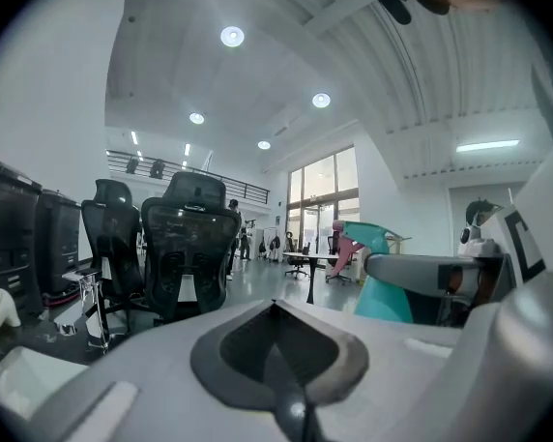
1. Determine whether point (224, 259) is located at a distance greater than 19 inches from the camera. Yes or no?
Yes.
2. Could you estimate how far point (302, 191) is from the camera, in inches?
233.8 inches.
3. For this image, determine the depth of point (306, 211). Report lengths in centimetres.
564.3 centimetres.
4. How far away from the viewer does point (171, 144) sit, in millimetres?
4521 millimetres.
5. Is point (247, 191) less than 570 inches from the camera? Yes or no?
Yes.
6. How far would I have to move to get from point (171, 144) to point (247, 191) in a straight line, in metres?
3.644 metres.
